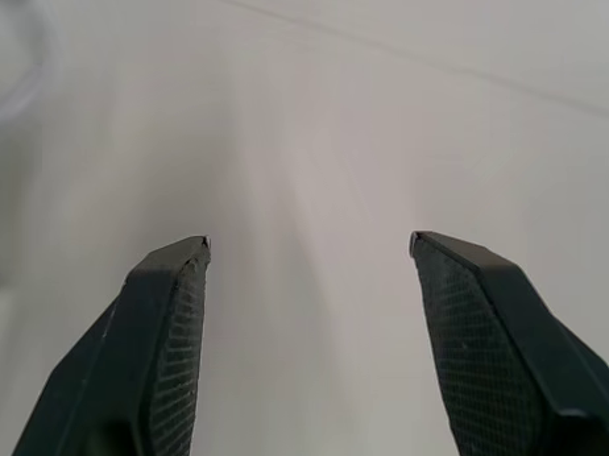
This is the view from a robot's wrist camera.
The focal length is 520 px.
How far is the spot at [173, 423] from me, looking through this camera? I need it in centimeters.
Approx. 6.8 cm
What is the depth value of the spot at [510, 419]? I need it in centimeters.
Approx. 6.4 cm
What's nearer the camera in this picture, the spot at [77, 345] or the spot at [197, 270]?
The spot at [77, 345]
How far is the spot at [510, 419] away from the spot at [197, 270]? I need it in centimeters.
Approx. 5.1 cm
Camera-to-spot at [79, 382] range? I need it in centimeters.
Approx. 6.1 cm
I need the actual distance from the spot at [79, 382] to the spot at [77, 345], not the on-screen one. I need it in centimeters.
Approx. 0.6 cm
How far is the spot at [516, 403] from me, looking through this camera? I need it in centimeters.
Approx. 6.3 cm
